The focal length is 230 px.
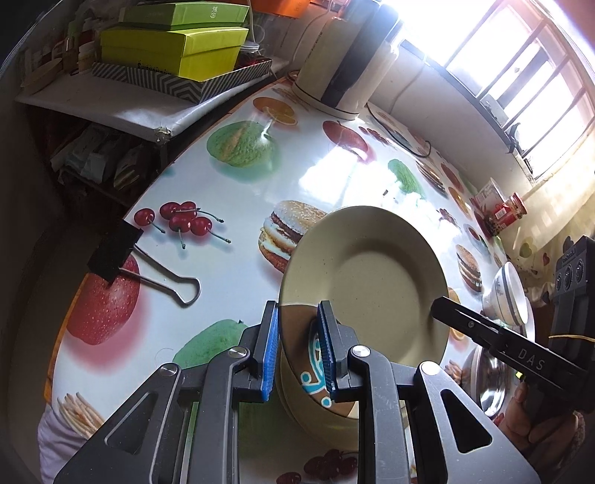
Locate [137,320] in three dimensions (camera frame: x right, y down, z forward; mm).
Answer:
(-110, 49, 126)

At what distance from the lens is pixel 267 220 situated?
202 millimetres

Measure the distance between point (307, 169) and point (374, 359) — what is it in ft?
0.738

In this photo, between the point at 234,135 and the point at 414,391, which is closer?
the point at 414,391

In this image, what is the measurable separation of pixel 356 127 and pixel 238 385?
0.424 metres

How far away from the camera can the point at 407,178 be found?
349mm

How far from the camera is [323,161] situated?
0.273 meters

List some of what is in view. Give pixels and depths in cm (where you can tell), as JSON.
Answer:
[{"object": "black binder clip", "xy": [122, 257], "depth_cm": 13.7}, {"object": "striped tray", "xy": [197, 91], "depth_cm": 23.2}, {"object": "blue band", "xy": [508, 294]}]

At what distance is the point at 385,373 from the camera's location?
0.065 meters

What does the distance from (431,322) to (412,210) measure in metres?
0.203

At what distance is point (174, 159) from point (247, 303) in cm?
16.0

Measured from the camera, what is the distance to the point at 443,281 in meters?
0.161

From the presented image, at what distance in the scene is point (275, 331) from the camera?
0.102 m

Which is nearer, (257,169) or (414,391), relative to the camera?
(414,391)

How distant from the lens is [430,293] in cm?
16.0

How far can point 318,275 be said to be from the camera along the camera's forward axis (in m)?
0.134

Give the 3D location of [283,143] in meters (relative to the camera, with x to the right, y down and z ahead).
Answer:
(-0.016, -0.131, 0.261)

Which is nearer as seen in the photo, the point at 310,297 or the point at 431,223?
the point at 310,297
